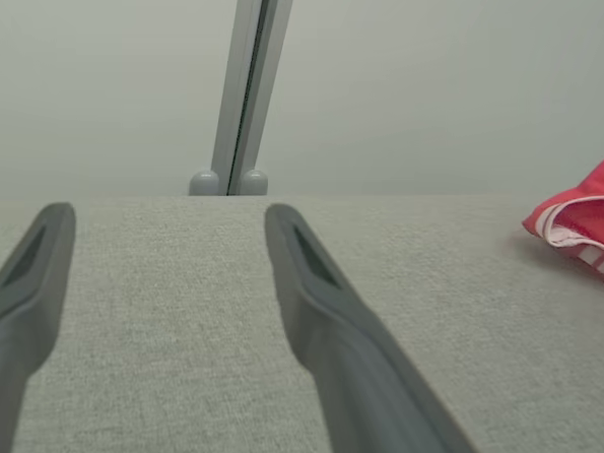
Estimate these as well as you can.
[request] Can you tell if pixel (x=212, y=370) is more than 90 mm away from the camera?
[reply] Yes
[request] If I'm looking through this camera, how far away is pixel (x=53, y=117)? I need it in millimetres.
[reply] About 520 mm
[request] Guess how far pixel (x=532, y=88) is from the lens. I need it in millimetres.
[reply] About 769 mm
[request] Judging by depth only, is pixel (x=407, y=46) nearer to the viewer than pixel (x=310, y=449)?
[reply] No
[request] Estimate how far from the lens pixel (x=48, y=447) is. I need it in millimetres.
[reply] About 159 mm
